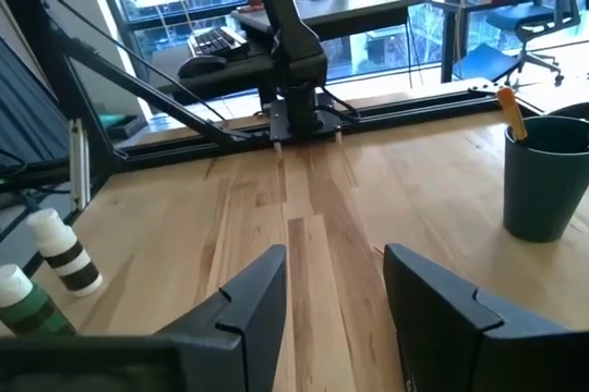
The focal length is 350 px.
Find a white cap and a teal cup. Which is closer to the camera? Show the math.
White cap: pixel (7, 283), depth ≈ 26.6 cm
Teal cup: pixel (552, 164), depth ≈ 29.4 cm
Depths: 26.6 < 29.4
Closer to the camera: white cap
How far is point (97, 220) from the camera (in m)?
0.508
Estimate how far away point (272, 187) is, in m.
0.519
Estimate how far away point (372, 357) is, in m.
0.278
